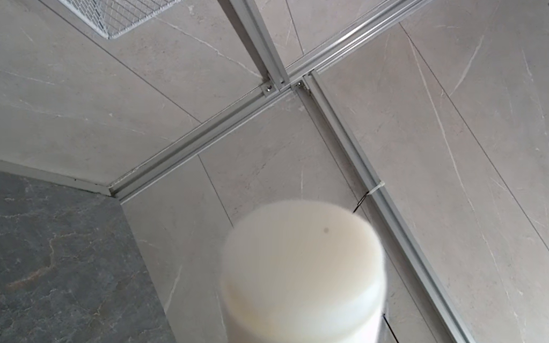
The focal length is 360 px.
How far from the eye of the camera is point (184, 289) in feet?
2.506

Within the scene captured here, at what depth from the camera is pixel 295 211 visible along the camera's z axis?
52 mm

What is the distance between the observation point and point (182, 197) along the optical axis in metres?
0.805

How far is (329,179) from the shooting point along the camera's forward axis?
731 millimetres

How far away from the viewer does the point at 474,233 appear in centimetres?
64.1

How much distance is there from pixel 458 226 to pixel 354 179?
21.4 cm

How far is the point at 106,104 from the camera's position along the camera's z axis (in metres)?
0.601

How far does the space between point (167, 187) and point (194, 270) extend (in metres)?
0.183

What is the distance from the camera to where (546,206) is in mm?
618

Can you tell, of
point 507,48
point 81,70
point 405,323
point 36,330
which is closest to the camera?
point 36,330

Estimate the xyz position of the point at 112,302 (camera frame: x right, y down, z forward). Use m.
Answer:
(-0.262, 0.202, 0.598)

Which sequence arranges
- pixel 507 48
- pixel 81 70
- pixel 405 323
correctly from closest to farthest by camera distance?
pixel 81 70 → pixel 405 323 → pixel 507 48

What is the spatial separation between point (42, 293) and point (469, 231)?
0.694m

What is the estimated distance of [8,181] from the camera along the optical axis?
55.3 cm

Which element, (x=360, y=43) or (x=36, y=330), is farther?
(x=360, y=43)

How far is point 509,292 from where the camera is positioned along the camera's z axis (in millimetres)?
606

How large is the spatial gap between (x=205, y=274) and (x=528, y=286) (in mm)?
622

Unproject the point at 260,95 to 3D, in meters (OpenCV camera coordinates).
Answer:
(-0.027, -0.148, 0.780)

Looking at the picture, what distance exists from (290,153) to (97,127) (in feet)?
1.167

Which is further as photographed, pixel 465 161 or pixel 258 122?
pixel 258 122

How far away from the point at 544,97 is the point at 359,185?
0.383m

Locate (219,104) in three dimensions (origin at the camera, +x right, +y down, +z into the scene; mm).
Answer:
(-108, -126, 760)

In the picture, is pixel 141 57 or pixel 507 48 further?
pixel 507 48
